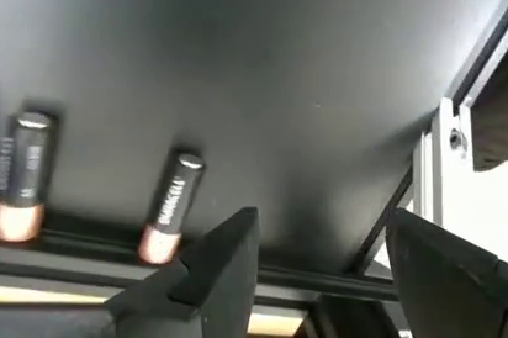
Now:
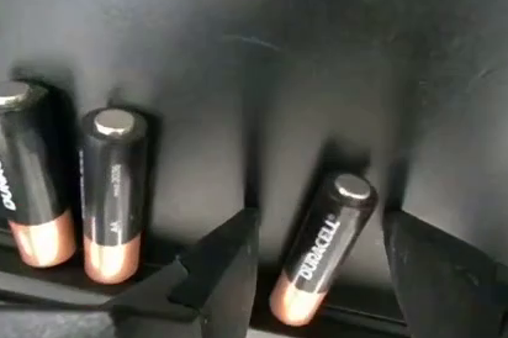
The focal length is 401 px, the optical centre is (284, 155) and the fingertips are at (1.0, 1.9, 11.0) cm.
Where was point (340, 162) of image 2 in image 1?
[185, 147]
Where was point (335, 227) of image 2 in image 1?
[181, 185]
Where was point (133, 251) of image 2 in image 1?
[39, 214]
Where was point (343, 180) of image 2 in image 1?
[184, 157]
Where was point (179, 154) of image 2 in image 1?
[75, 143]
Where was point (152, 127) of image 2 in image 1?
[56, 125]
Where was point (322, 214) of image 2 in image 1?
[172, 177]
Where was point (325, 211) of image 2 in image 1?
[173, 175]
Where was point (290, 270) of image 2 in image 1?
[152, 219]
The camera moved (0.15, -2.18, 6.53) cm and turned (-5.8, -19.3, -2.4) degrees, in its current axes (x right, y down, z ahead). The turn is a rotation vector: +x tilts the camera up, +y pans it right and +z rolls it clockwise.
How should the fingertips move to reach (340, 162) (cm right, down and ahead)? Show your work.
Match in image 1: (185, 147)
Lens distortion: small
Corrected for the turn = (185, 147) rotated by (5.8, 19.3, 2.4) degrees = (323, 105)
Shift in y = 105 - 162 = -57 px
Pixels from centre = 105 - 155 = -50 px
Depth = (focal length * move down - pixels from centre * move ahead) / shift = (401 * (-2.18) - (-50) * 6.53) / (-57) = (-874.18 - (-326.5)) / (-57) = -547.68 / (-57) = 9.6 cm
Right of the camera = (x - centre x) * depth / focal length = (340 - 284) * 9.6 / 401 = 1.3 cm
Down from the camera = (y - centre y) * depth / focal length = (162 - 155) * 9.6 / 401 = 0.2 cm
From the fingertips = (right, down, depth) - fingertips = (1.3, 0.2, 9.6) - (1.0, 1.9, 11.0) = (0.3, -1.7, -1.4) cm
Between the fingers? no
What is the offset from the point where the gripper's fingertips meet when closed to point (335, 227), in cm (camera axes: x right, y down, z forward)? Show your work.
Match in image 1: (181, 185)
Lens distortion: small
Corrected for the turn = (181, 185) rotated by (5.8, 19.3, 2.4) degrees = (318, 142)
Shift in y = 142 - 227 = -85 px
Pixels from centre = 142 - 155 = -13 px
Depth = (focal length * move down - pixels from centre * move ahead) / shift = (401 * (-2.18) - (-13) * 6.53) / (-85) = (-874.18 - (-84.89)) / (-85) = -789.29 / (-85) = 9.3 cm
Right of the camera = (x - centre x) * depth / focal length = (335 - 284) * 9.3 / 401 = 1.2 cm
Down from the camera = (y - centre y) * depth / focal length = (227 - 155) * 9.3 / 401 = 1.7 cm
From the fingertips = (right, down, depth) - fingertips = (1.2, 1.7, 9.3) - (1.0, 1.9, 11.0) = (0.2, -0.2, -1.7) cm
Between the fingers? yes
